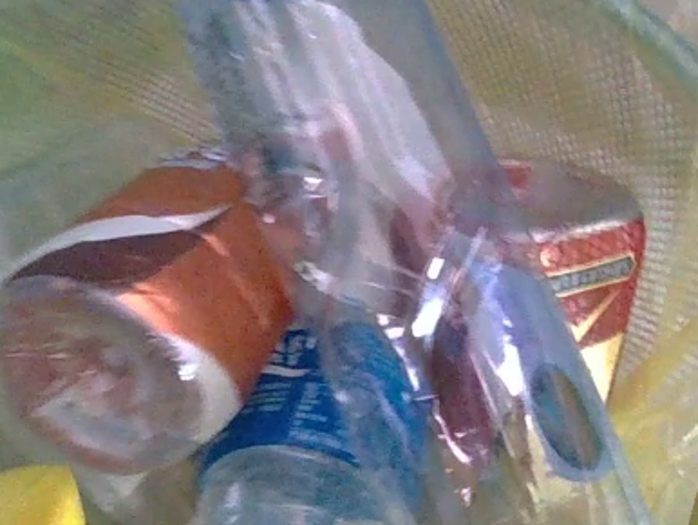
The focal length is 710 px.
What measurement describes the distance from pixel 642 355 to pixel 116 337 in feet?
0.495

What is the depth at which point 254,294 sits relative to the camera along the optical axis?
0.528 ft

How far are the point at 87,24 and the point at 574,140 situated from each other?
15.8 centimetres

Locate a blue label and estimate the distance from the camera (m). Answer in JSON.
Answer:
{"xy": [320, 420], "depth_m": 0.173}

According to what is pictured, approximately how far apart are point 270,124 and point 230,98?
1.0 cm

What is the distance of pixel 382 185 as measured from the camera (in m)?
0.146

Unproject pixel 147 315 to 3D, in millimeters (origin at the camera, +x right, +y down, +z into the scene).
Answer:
(-40, 10, 141)

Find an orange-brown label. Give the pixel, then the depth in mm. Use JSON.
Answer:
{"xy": [150, 290], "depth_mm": 142}

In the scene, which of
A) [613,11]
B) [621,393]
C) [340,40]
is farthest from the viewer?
[621,393]

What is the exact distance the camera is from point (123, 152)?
25.6 centimetres

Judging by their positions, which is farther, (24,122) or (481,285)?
(24,122)

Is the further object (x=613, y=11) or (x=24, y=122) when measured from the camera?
(x=24, y=122)

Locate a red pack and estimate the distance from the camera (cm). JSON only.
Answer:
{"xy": [592, 265], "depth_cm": 19.0}

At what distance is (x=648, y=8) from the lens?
180 millimetres

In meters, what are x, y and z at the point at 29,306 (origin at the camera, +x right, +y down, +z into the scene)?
(-0.066, 0.009, 0.147)

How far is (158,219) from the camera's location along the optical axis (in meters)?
0.156

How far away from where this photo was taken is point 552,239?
18.3 centimetres

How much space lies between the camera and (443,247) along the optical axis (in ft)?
0.482

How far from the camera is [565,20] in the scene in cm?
20.0

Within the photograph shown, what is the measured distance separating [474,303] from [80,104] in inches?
6.33
